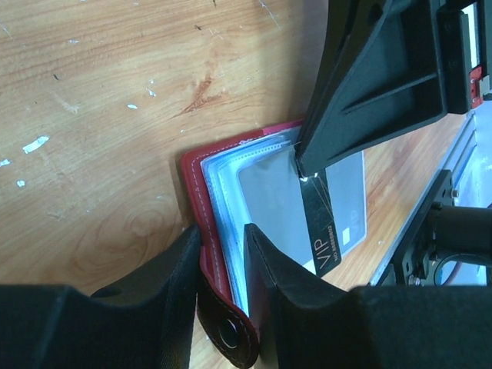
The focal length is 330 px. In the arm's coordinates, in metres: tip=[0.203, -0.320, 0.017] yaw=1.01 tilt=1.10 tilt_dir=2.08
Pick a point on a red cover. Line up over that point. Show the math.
Red cover: pixel (221, 317)
Where the gripper would land: (220, 229)
Offset right in the image ≈ -0.018 m
Offset up in the image ≈ -0.030 m
Image right, in the arm's axes = (cos(yaw), sin(yaw)) = (cos(1.01), sin(1.01)) = (0.532, 0.847)
Image up, in the arm's axes = (-sin(yaw), cos(yaw)) = (-0.847, 0.532)
Move = offset right × image right + offset up × image up = -0.018 × (0.532, 0.847) + (-0.030) × (-0.847, 0.532) = (0.016, -0.031) m
New position = tip + move = (0.203, -0.320) + (0.016, -0.031) = (0.219, -0.351) m
Distance to move = √(0.016² + (-0.031)²) = 0.035 m
Lined up to begin with (within 0.02 m)? 0.035 ≥ 0.02, so no
